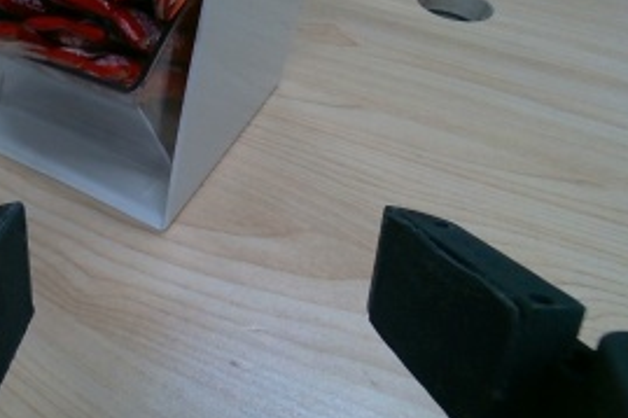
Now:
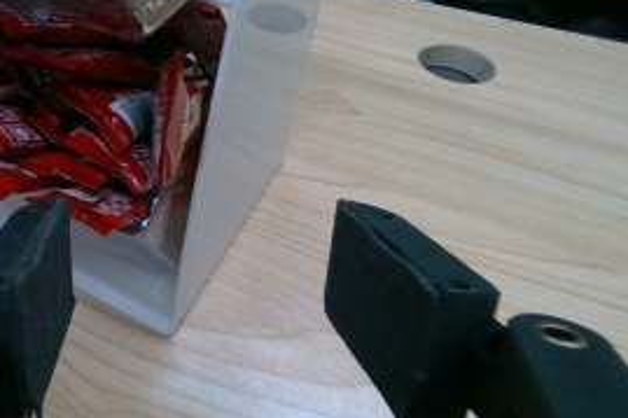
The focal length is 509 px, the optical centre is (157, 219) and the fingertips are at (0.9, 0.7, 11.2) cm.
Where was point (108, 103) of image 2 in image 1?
out of view
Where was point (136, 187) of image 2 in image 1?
[134, 42]
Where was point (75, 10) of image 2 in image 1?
out of view
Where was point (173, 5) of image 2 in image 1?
out of view
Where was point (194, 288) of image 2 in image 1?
[188, 189]
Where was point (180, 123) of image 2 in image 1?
out of view
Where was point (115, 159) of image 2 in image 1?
[114, 15]
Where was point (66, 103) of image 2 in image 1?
out of view
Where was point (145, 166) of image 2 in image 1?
[143, 25]
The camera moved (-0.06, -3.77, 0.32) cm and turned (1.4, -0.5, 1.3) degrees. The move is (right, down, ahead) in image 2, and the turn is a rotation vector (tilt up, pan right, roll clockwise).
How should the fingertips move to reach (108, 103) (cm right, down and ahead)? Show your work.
In image 1: out of view, so can't triangulate
Depth ≈ 14.1 cm
Right of the camera = (x - centre x) * depth / focal length = (108 - 157) * 14.1 / 509 = -1.4 cm
Down from the camera = (y - centre y) * depth / focal length = (103 - 219) * 14.1 / 509 = -3.2 cm
Offset = (right, down, depth) - fingertips = (-1.4, -3.2, 14.1) - (0.9, 0.7, 11.2) = (-2.3, -3.9, 2.9) cm
Is that point where the fingertips would close? no
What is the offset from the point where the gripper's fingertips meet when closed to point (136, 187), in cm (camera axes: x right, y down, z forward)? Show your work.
In image 1: (134, 42)
Lens distortion: small
Without the rotation = (134, 42) rotated by (-1.4, 0.5, -1.3) degrees = (135, 56)
Disparity in y = 56 - 187 = -131 px
Pixels from centre = 56 - 219 = -163 px
Depth = (focal length * move down - pixels from centre * move ahead) / disparity = (509 * (-3.77) - (-163) * 0.32) / (-131) = (-1918.93 - (-52.16)) / (-131) = -1866.77 / (-131) = 14.3 cm
Right of the camera = (x - centre x) * depth / focal length = (136 - 157) * 14.3 / 509 = -0.6 cm
Down from the camera = (y - centre y) * depth / focal length = (187 - 219) * 14.3 / 509 = -0.9 cm
Offset = (right, down, depth) - fingertips = (-0.6, -0.9, 14.3) - (0.9, 0.7, 11.2) = (-1.5, -1.6, 3.1) cm
Is that point where the fingertips would close? no
